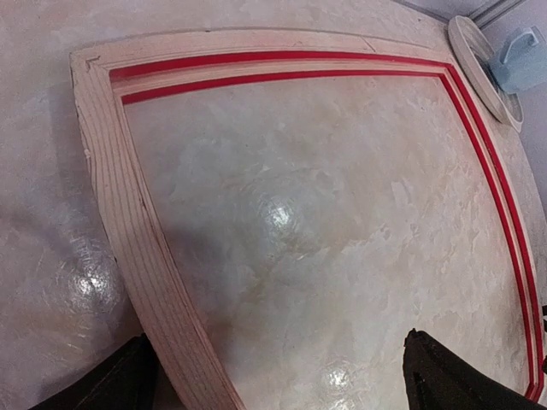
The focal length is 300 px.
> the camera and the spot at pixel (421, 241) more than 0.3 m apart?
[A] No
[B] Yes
A
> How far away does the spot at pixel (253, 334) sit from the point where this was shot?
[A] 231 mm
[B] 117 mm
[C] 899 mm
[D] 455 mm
B
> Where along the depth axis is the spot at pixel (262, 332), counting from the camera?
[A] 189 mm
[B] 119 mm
B
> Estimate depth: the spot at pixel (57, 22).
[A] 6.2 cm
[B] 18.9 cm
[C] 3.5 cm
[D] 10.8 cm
D
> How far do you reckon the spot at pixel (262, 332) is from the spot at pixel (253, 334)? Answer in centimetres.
0.4 cm.
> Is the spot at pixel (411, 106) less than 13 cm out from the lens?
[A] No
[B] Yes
A
